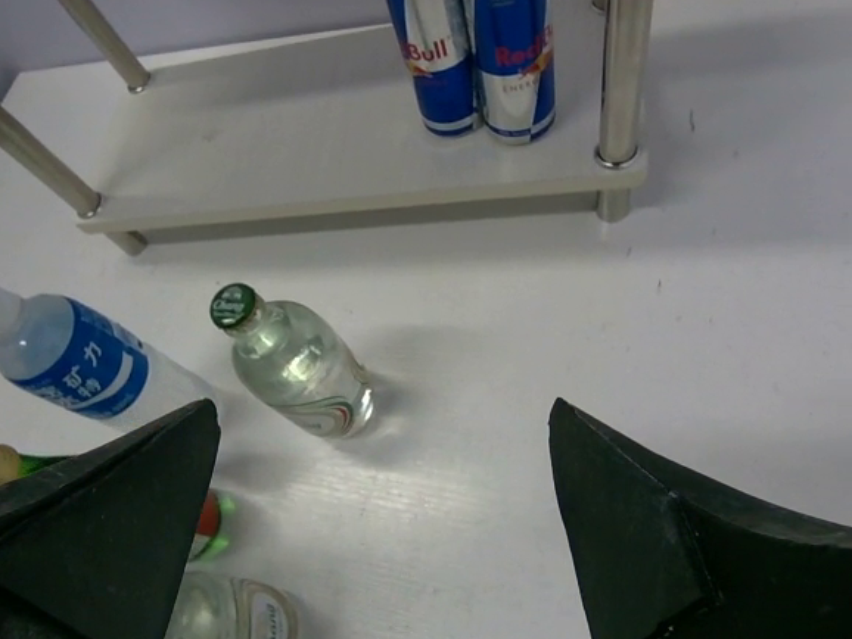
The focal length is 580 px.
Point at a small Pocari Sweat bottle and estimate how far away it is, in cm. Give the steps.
Pixel: (56, 348)
Edge pixels: (57, 404), (102, 316)
Apparent span = √((102 - 57)² + (404 - 316)²) = 99 px
True span ≈ 6.1 cm
Depth = focal length × true span / apparent span = 580 × 6.1 / 99 = 35.7 cm
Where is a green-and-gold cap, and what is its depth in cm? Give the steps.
Pixel: (233, 305)
Edge pixels: (215, 323), (251, 287)
Apparent span = √((251 - 215)² + (323 - 287)²) = 51 px
True span ≈ 2.7 cm
Depth = focal length × true span / apparent span = 580 × 2.7 / 51 = 30.7 cm
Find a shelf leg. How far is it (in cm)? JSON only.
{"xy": [622, 139], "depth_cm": 38.3}
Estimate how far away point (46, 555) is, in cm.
7.9
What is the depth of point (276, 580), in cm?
41.0
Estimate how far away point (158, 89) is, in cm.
58.7
